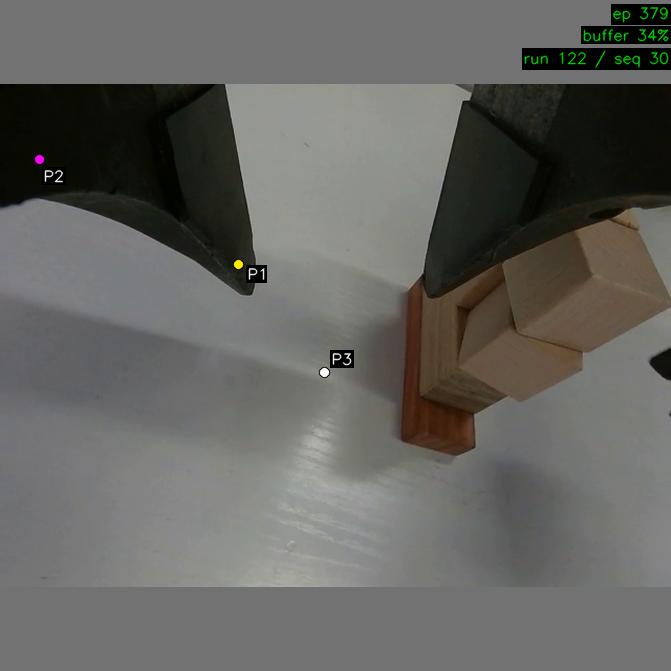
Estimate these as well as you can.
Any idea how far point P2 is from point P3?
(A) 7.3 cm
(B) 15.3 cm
(B)
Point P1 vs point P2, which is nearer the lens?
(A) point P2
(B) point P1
(A)
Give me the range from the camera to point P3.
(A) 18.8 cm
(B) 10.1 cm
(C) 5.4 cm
(A)
